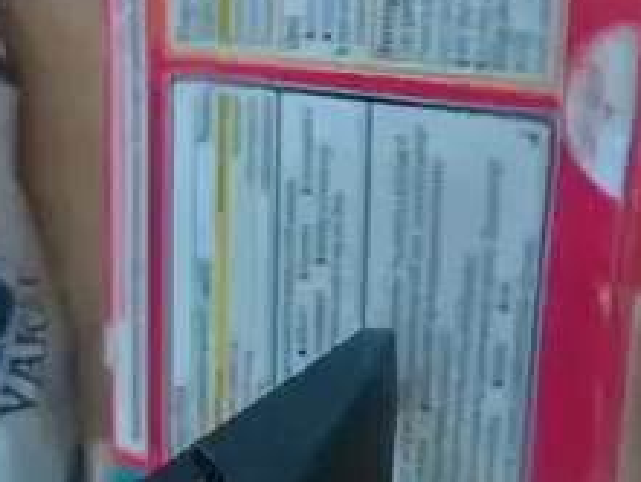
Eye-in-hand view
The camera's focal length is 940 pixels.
Report the point-to-point distance between the box at [401, 79] and the spot at pixel [36, 457]. In cm, please.
8.9

The spot at pixel [65, 294] from the spot at pixel [332, 393], distance, in cm?
9.3

camera-to-spot at pixel [36, 457] minus camera-to-box at [401, 79], in cm?
5.1

depth of the spot at pixel [65, 294]
In cm, please.
17.0

Find the real distance, not the image one, between the spot at pixel [436, 100] and the spot at pixel [445, 439]. In cm, please.
3.9

Give me the range from the camera to the spot at pixel [445, 439]. In cm, please.
11.0

